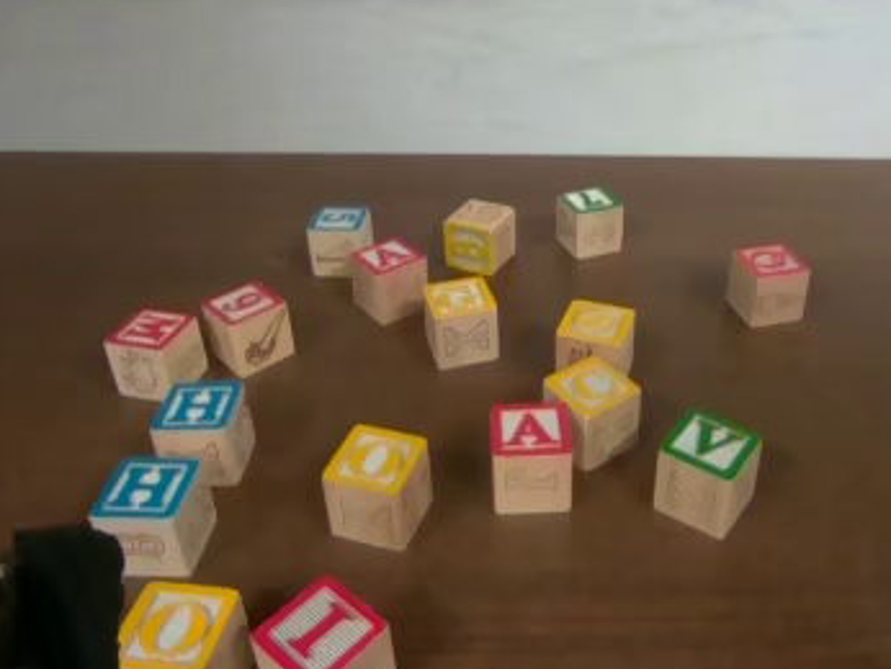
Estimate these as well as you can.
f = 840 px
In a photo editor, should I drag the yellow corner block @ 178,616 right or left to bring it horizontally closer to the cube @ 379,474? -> right
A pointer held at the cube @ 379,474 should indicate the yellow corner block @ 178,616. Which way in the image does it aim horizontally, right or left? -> left
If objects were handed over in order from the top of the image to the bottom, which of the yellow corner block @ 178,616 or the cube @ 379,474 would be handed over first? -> the cube
